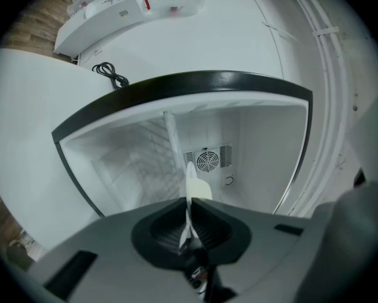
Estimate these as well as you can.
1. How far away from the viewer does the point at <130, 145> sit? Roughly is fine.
28 cm.
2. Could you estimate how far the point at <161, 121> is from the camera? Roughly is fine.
Its depth is about 28 cm.
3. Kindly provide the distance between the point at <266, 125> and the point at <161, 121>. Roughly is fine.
Close to 29 cm.
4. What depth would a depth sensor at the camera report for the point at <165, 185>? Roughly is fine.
I'd say 37 cm.
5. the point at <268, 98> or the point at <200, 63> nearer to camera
The point at <268, 98>.
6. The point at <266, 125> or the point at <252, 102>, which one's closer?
the point at <252, 102>
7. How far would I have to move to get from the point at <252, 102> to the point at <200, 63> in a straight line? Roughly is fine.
It comes to 44 cm.
